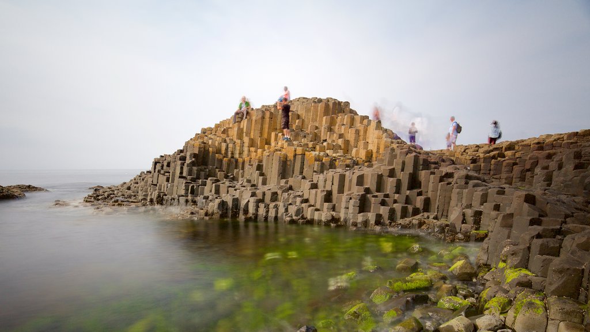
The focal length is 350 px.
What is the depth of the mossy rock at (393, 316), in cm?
509.0
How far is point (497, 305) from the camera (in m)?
4.74
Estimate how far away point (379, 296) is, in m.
5.82
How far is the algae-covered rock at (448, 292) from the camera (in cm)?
563.7
